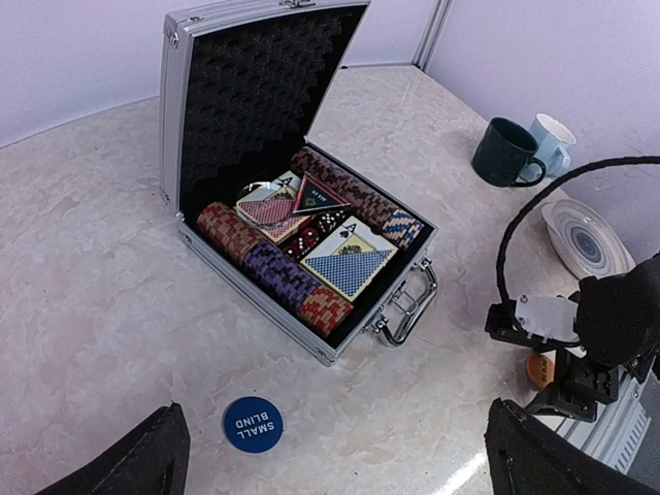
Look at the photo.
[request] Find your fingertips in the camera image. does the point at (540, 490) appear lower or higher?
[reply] Lower.
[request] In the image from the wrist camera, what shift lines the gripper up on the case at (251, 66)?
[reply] Left: 6.6 cm, up: 10.3 cm.
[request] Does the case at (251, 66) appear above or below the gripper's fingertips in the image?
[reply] Above.
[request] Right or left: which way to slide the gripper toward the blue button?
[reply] Left.
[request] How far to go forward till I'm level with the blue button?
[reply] Approx. 11.9 cm.
